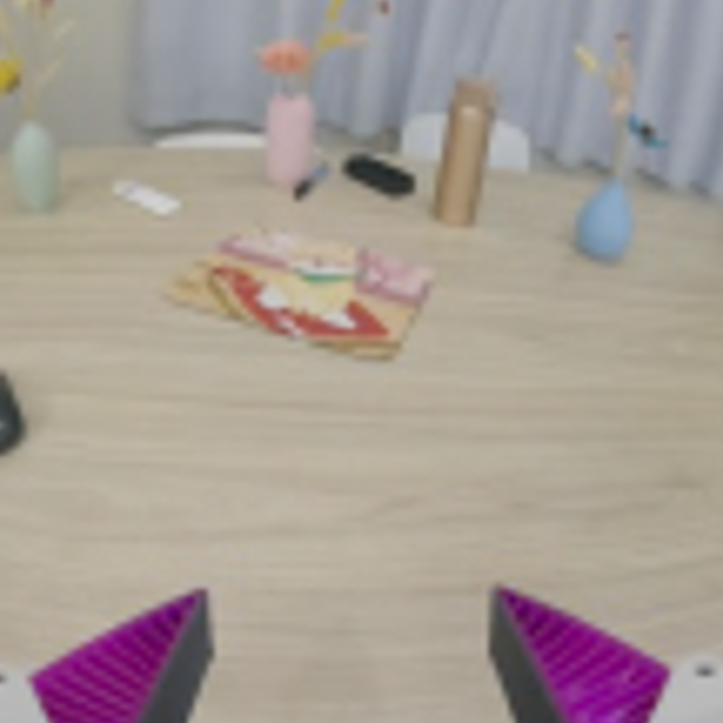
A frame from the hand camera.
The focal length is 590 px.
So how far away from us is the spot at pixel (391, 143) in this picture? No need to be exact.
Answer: 149 centimetres from the camera.
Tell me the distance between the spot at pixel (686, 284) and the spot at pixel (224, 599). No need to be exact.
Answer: Somewhere around 81 centimetres.
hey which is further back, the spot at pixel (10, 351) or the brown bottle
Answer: The brown bottle, by depth.
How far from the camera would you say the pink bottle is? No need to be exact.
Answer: Around 81 centimetres.
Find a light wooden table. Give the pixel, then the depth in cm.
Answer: (344, 471), 43 centimetres
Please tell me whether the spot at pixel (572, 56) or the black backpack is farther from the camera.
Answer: I can't tell, because I don't see any black backpack.
